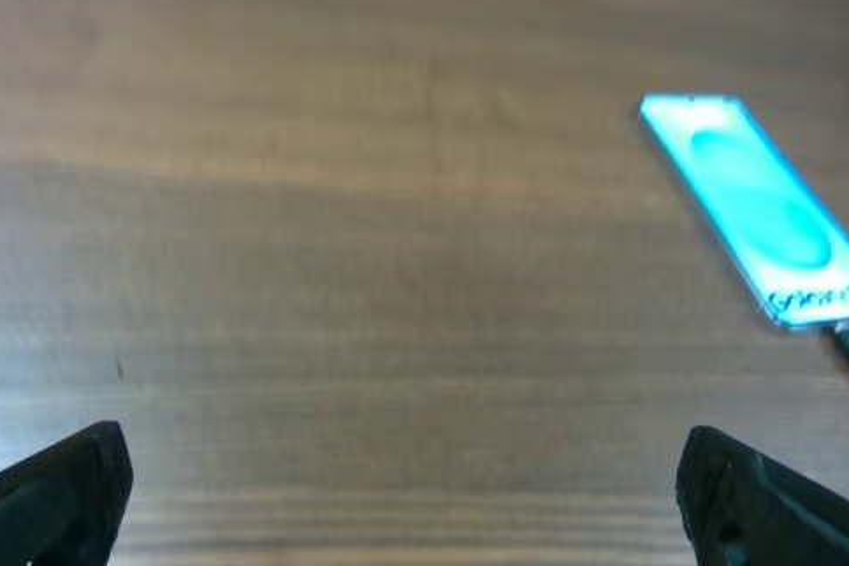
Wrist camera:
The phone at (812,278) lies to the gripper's right.
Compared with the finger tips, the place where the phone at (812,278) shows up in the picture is higher.
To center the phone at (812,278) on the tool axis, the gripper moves 17.8 centimeters to the right and 4.9 centimeters down.
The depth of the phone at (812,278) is 25.1 centimeters.
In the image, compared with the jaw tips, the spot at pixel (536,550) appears lower.
